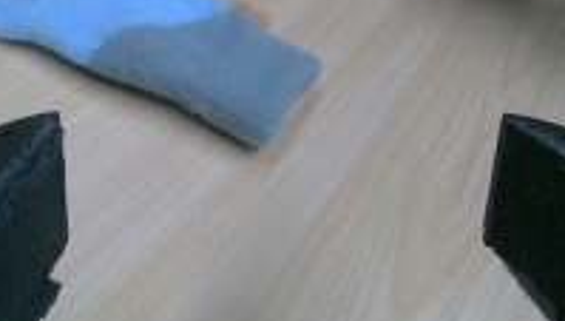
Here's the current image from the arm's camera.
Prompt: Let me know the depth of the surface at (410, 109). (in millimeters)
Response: Close to 262 mm.

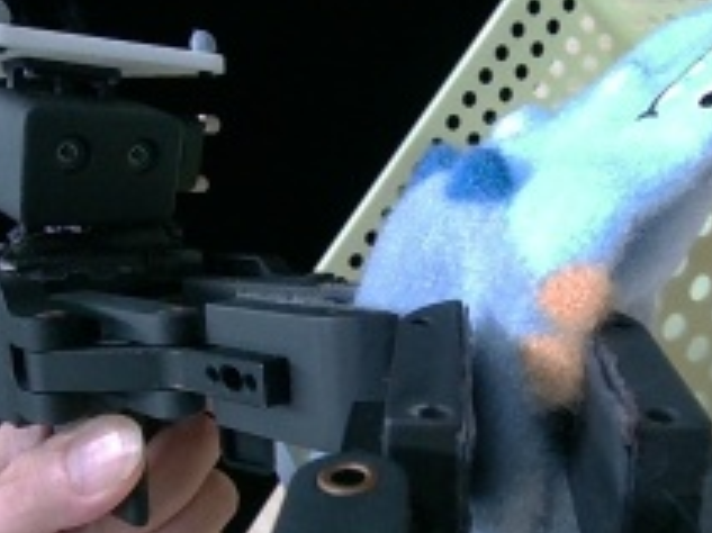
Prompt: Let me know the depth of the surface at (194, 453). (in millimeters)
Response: Close to 193 mm.

